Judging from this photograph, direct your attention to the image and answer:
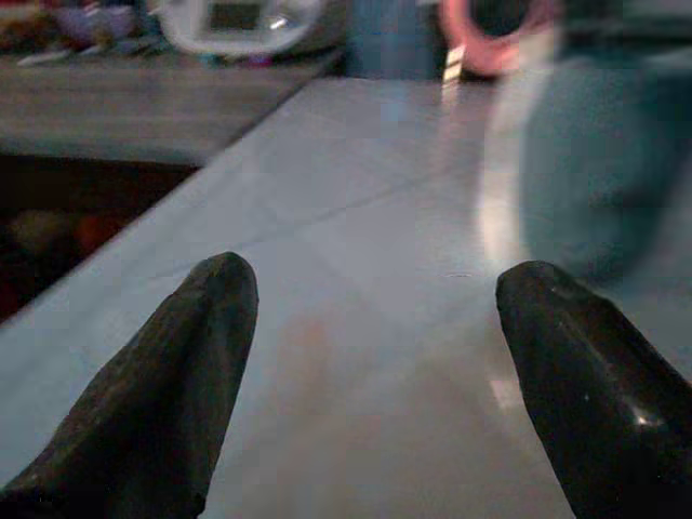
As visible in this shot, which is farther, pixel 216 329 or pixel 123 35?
pixel 123 35

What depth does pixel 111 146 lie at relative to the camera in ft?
1.482

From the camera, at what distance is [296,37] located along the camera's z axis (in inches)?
28.91

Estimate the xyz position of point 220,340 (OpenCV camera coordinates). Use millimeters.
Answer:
(-23, 16, 79)

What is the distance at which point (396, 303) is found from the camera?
202 mm

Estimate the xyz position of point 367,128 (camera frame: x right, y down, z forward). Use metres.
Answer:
(0.022, -0.134, 0.463)

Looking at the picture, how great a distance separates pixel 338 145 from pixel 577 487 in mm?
377

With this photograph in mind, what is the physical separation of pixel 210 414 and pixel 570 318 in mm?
63

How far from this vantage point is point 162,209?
0.308 metres

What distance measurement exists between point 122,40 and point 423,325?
1065 millimetres

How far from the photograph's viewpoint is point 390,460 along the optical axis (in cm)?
13.2

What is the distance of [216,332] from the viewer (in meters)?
0.077

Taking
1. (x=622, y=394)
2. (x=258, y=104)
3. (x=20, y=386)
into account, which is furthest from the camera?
(x=258, y=104)

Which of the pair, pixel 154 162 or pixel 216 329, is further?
pixel 154 162

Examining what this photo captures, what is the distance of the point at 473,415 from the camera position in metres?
0.146

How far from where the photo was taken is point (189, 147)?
435 mm

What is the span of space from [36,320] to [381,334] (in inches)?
6.45

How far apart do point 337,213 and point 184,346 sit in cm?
22.3

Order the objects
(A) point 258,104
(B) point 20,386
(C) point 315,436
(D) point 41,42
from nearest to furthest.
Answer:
(C) point 315,436 < (B) point 20,386 < (A) point 258,104 < (D) point 41,42

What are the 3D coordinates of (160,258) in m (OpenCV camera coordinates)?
(-0.107, 0.003, 0.249)

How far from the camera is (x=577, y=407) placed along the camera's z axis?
0.224ft

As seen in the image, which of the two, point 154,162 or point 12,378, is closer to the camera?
point 12,378

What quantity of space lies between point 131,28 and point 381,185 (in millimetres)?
929
